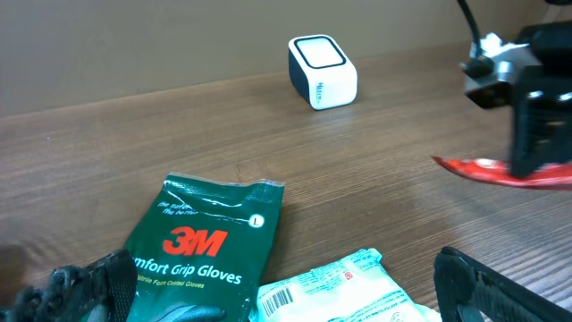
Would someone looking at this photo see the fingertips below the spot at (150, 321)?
Nope.

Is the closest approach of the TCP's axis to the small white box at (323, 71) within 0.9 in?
nope

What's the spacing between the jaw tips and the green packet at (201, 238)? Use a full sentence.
The green packet at (201, 238) is located 18.9 cm from the end effector's fingertips.

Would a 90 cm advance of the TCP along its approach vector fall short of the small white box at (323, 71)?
nope

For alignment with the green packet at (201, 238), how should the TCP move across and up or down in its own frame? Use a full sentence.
In the end effector's frame, pointing the fingers straight at the green packet at (201, 238) calls for a shift of 7.7 cm to the left and 10.7 cm down.

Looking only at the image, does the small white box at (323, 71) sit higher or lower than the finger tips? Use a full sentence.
The small white box at (323, 71) is higher in the image.

